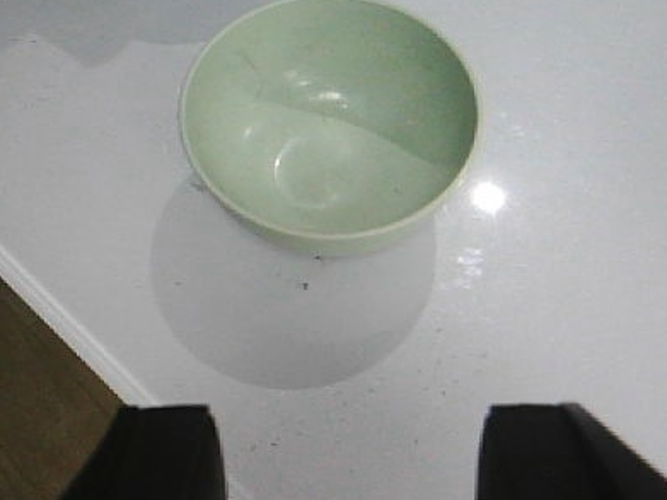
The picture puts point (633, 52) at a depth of 47 centimetres.
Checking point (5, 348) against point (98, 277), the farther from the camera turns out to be point (5, 348).
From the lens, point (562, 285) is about 40 centimetres away.
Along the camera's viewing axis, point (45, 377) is 112 centimetres out.
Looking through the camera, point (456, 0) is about 48 centimetres away.
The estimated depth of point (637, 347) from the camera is 39 centimetres.
